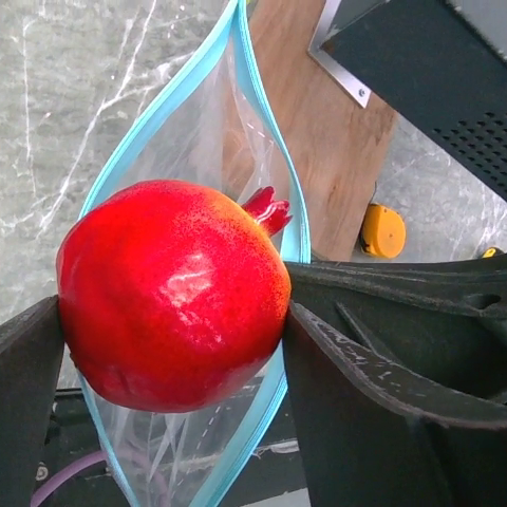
Prompt: How far do the arm's fingertips sit from the red fruit seen at (171, 264)? Use a full sentence.
Response: The straight-line distance between the gripper tips and the red fruit seen at (171, 264) is 4.1 centimetres.

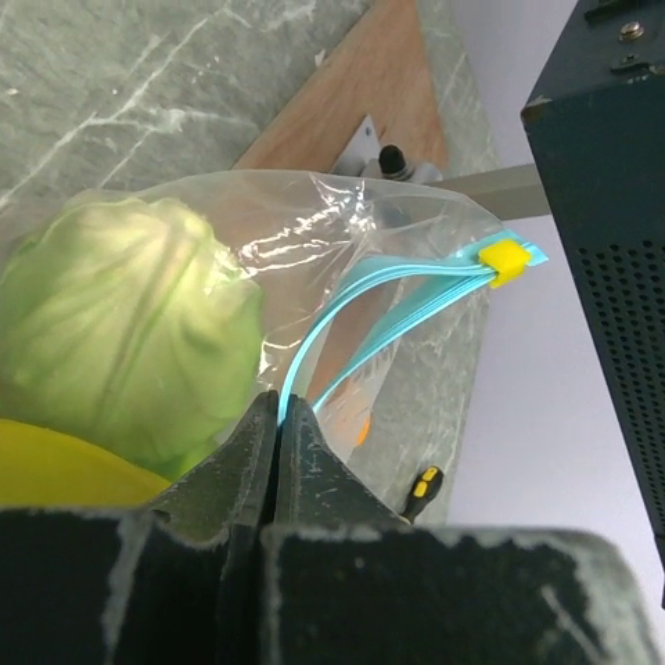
Prompt: How far do the arm's fingertips sit from the green cabbage ball seen at (121, 333)? Use a full sentence.
Response: The straight-line distance between the gripper tips and the green cabbage ball seen at (121, 333) is 8.6 centimetres.

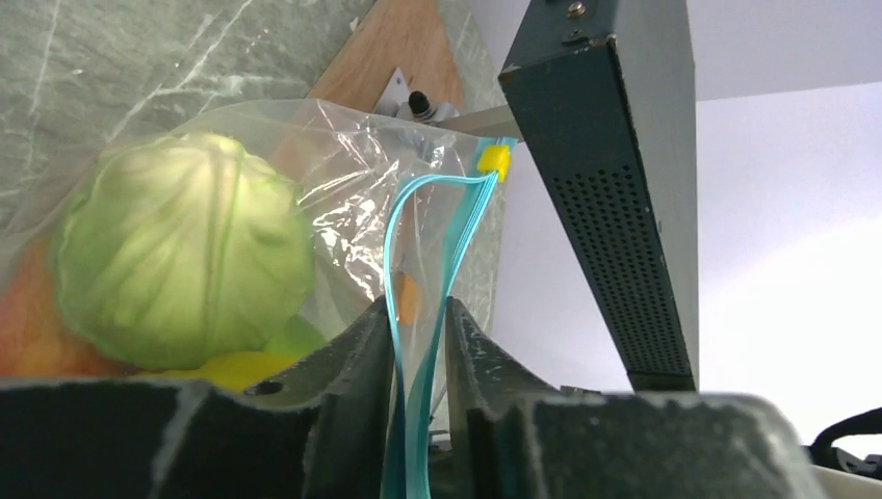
Prompt: How far do the arm's fingertips sit from the green cabbage ball seen at (183, 250)? Use a full sentence.
Response: The straight-line distance between the gripper tips and the green cabbage ball seen at (183, 250) is 12.2 centimetres.

